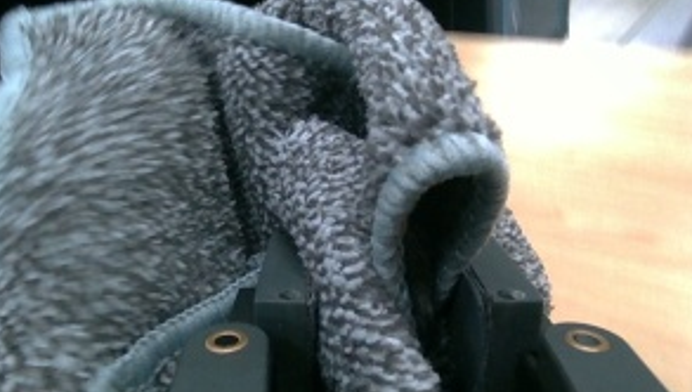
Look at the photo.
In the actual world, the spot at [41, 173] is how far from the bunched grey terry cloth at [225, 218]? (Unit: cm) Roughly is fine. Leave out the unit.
3
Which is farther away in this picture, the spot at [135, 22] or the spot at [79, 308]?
spot at [135, 22]
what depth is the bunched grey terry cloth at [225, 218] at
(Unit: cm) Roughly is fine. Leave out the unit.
10
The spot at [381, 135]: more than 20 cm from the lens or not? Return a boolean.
False
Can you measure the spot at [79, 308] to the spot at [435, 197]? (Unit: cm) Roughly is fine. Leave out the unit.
6
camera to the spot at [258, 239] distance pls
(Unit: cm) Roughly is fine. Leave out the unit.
10
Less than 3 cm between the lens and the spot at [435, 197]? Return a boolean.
False
